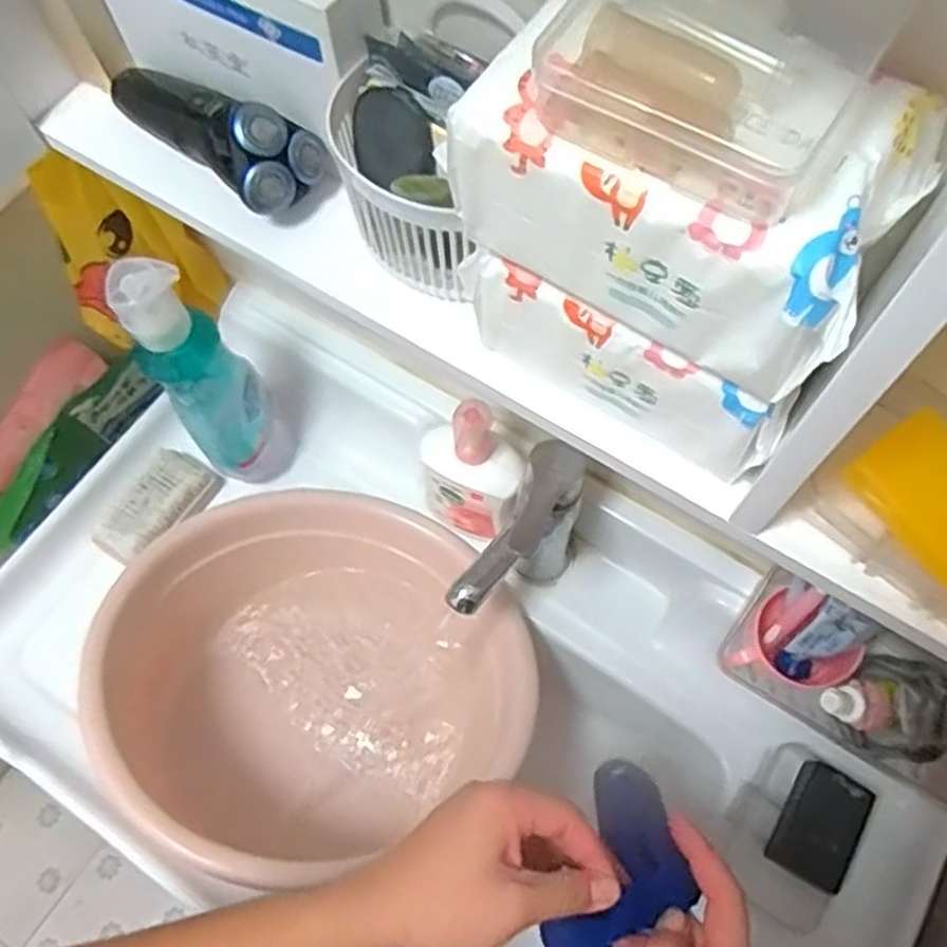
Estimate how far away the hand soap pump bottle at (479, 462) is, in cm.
70.7
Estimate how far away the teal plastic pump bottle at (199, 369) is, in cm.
69.5
